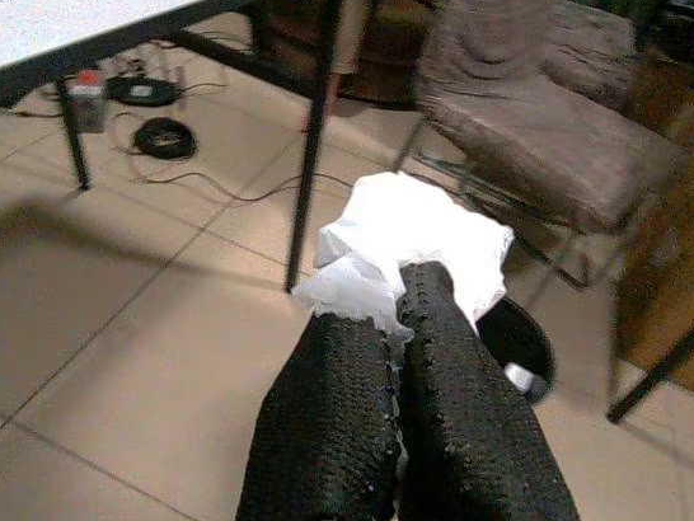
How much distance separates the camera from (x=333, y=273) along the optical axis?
7.7 cm

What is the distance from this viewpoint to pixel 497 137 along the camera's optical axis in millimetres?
883

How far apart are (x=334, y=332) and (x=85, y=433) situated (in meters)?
0.889

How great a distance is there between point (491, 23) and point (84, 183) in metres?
0.929

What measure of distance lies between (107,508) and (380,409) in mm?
846

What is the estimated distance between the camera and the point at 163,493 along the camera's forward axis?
77.5 centimetres

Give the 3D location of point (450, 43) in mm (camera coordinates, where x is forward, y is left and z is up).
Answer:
(912, -186, 388)

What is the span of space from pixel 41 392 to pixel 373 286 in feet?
3.084

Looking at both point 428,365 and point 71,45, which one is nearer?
point 428,365

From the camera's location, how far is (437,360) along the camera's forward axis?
65 mm

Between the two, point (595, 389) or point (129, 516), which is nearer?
point (129, 516)

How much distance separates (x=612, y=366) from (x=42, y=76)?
1120mm

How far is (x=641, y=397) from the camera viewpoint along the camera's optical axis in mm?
927

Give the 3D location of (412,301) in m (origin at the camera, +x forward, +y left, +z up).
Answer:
(0.074, -0.009, -0.006)

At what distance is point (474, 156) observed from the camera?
36.44 inches

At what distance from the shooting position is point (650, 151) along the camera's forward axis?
3.039ft

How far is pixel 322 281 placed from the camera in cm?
7.7

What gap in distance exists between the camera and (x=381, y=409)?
6.1cm

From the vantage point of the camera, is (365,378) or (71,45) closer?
(365,378)

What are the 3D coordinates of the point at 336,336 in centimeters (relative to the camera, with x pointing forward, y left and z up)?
(6.7, 0.1, -1.0)

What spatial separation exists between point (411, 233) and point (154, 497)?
819 mm

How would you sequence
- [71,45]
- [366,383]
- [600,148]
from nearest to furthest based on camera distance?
[366,383], [71,45], [600,148]

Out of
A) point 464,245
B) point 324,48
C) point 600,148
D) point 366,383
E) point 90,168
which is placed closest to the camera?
point 366,383
